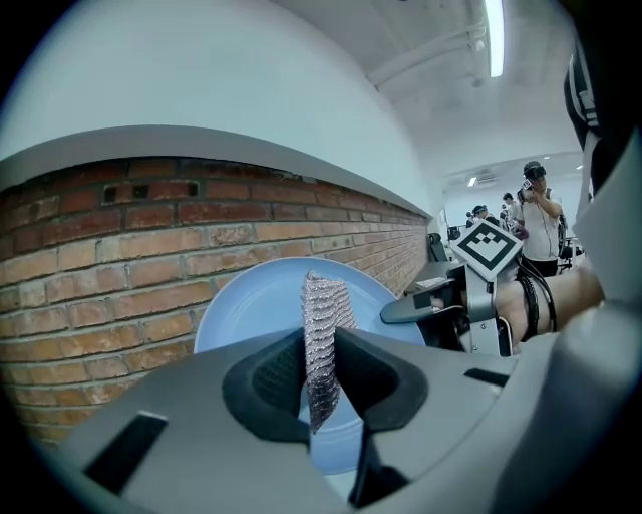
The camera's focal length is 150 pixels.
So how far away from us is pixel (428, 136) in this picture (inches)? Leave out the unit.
73.4

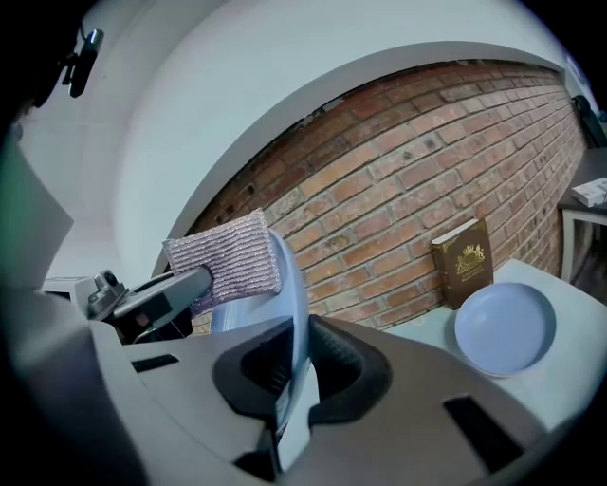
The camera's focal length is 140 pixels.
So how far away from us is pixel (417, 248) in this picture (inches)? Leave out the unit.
12.8

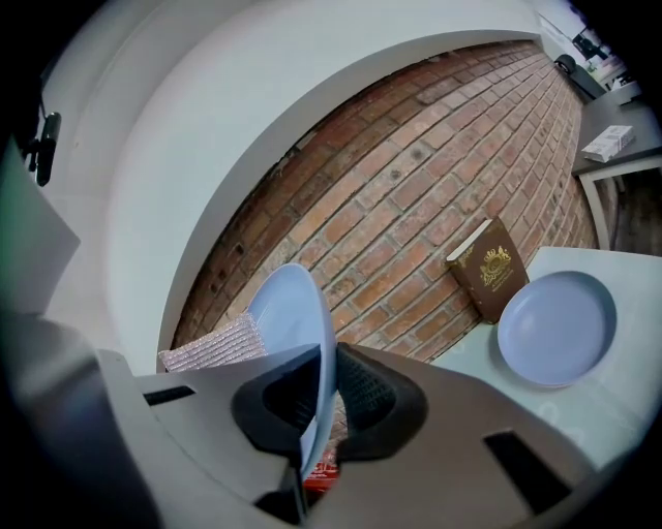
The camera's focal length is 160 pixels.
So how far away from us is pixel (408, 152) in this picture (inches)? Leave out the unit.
12.5

